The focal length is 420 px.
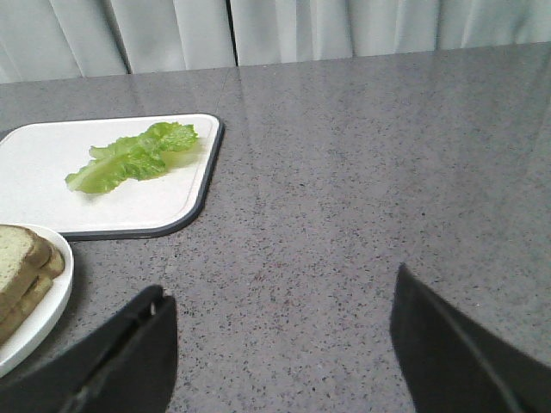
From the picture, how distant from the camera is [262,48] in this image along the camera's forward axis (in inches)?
28.59

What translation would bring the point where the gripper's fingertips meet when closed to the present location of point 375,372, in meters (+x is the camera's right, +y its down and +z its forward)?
(0.065, 0.085, 0.166)

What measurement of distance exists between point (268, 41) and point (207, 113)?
0.209 metres

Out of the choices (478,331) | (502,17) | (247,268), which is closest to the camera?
(478,331)

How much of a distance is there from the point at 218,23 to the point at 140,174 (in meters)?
0.345

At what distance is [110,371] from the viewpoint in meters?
0.077

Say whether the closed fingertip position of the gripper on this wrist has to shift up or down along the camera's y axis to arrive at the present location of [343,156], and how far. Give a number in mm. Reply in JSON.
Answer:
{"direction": "up", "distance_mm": 79}

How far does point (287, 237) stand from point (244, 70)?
16.65 inches

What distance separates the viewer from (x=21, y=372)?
12.11 inches

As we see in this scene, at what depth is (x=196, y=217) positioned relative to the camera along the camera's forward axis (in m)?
0.427

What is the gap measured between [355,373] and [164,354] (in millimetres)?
210

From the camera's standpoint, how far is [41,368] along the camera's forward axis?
0.076m

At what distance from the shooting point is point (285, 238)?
15.38 inches

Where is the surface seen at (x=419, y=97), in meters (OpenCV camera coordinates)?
(0.201, -0.136, 0.584)

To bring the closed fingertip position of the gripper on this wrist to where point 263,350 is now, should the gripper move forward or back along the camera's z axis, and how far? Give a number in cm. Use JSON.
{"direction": "forward", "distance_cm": 18.6}

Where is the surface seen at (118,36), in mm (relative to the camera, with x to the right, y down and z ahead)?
(-265, -275, 733)

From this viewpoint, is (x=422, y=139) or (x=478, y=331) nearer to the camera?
(x=478, y=331)

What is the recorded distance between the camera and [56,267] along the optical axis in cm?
36.7

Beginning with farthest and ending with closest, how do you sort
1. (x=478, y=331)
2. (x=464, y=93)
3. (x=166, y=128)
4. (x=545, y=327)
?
(x=464, y=93) → (x=166, y=128) → (x=545, y=327) → (x=478, y=331)

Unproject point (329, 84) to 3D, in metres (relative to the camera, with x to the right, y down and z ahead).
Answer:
(0.086, -0.170, 0.644)

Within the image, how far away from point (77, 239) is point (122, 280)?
0.083 metres

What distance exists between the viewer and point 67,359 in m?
0.079

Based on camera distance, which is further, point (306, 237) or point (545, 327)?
point (306, 237)

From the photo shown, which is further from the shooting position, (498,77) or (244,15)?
(244,15)

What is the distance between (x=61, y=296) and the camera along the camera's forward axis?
352mm

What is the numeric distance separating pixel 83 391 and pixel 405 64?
2.286 feet

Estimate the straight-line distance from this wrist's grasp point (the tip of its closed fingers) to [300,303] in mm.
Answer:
222
